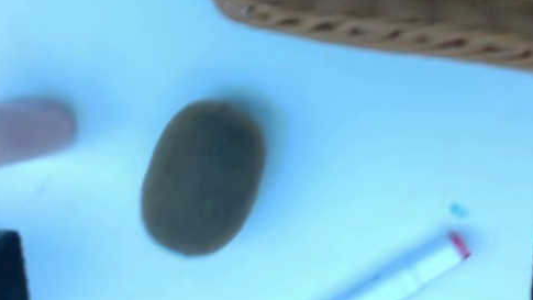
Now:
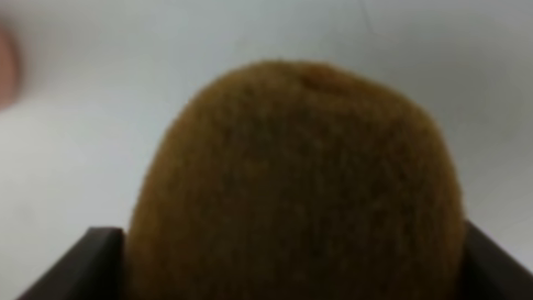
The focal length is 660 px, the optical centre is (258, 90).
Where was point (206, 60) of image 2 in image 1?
[152, 109]
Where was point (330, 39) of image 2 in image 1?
[213, 97]
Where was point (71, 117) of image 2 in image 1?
[84, 139]
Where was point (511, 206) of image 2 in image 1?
[303, 176]
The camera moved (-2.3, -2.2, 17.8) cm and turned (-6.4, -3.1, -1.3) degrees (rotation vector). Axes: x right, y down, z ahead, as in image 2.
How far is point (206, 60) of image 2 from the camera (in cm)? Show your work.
Match in image 1: (152, 109)
Lens distortion: small
Corrected for the turn = (152, 109) rotated by (6.4, 3.1, 1.3) degrees = (189, 33)
Shift in y = 33 − 60 = -27 px
Pixels from centre = 33 − 90 = -57 px
Depth = (focal length × move down − pixels from centre × move ahead) / shift = (660 × (-2.2) − (-57) × 17.8) / (-27) = (-1452 − (-1014.6)) / (-27) = -437.4 / (-27) = 16.2 cm
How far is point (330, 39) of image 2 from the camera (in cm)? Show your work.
Match in image 1: (213, 97)
Lens distortion: small
Corrected for the turn = (213, 97) rotated by (6.4, 3.1, 1.3) degrees = (249, 22)
Shift in x = 249 − 330 = -81 px
Pixels from centre = 249 − 258 = -9 px
Depth = (focal length × move right − pixels from centre × move ahead) / shift = (660 × (-2.3) − (-9) × 17.8) / (-81) = (-1518 − (-160.2)) / (-81) = -1357.8 / (-81) = 16.8 cm
